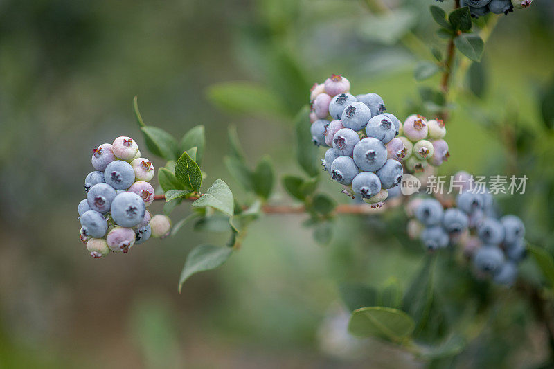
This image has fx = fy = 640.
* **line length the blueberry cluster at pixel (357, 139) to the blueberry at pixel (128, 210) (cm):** 9.3
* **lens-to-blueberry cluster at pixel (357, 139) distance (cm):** 25.0
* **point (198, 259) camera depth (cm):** 29.4
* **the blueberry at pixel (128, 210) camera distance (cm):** 24.9
